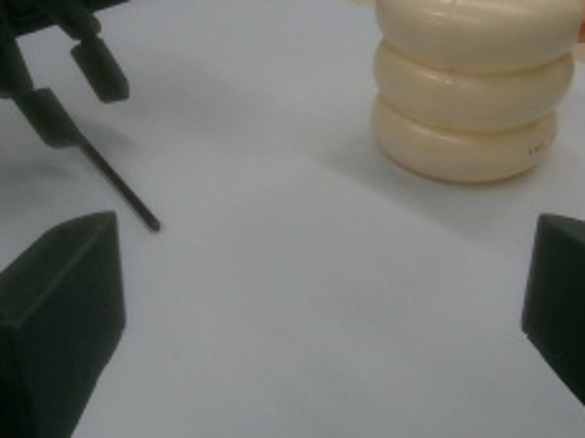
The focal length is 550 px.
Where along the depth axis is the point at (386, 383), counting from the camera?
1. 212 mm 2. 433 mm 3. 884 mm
1
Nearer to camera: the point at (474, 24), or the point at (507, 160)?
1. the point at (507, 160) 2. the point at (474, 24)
2
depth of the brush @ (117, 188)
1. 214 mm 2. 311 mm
2
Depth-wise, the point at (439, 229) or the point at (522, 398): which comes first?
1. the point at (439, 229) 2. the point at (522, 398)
2
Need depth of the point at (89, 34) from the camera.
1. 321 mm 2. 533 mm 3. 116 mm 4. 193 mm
1
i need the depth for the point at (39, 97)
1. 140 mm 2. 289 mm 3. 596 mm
2
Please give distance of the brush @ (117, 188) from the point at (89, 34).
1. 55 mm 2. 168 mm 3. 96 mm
3
